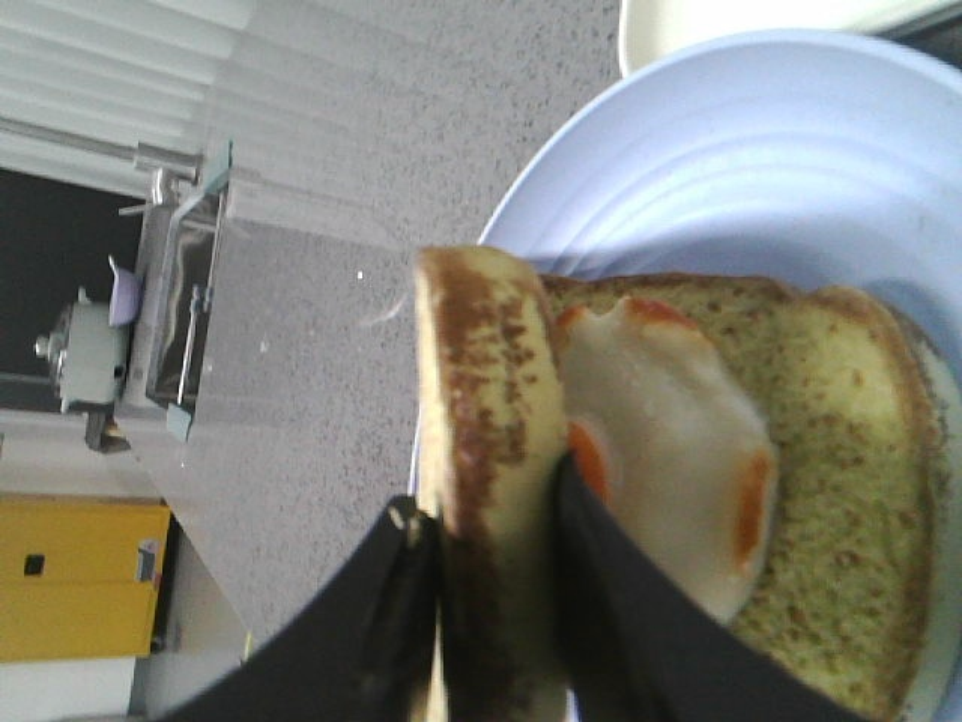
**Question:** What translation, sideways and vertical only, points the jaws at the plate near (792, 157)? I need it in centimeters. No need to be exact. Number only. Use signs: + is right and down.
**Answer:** (+7, -5)

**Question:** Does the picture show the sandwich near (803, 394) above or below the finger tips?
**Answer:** above

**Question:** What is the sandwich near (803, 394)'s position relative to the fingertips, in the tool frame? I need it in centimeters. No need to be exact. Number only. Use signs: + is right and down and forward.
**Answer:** (+6, -1, +3)

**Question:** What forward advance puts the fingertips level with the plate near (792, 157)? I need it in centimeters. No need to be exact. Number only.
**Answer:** 7

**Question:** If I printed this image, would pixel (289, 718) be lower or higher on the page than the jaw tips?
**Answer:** lower

